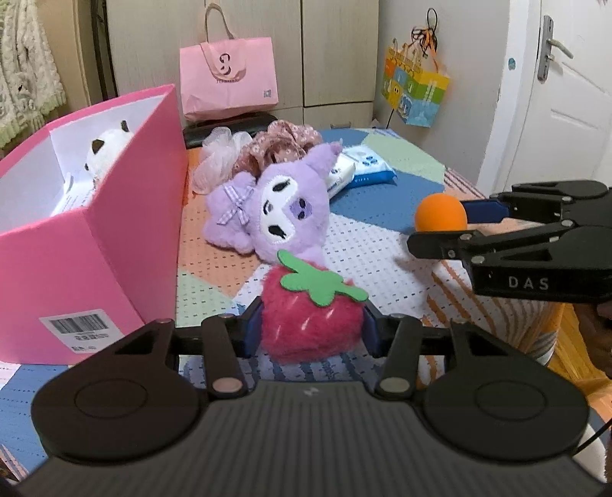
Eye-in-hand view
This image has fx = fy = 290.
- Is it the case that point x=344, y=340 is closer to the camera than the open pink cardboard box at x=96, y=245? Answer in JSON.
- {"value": false}
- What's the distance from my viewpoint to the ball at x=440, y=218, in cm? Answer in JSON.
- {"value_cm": 18.3}
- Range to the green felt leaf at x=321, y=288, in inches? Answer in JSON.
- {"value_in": 5.5}
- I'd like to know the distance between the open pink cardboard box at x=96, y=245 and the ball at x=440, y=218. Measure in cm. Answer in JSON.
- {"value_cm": 19.8}
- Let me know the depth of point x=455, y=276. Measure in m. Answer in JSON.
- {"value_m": 0.199}
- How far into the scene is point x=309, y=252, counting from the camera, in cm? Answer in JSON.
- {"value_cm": 19.4}
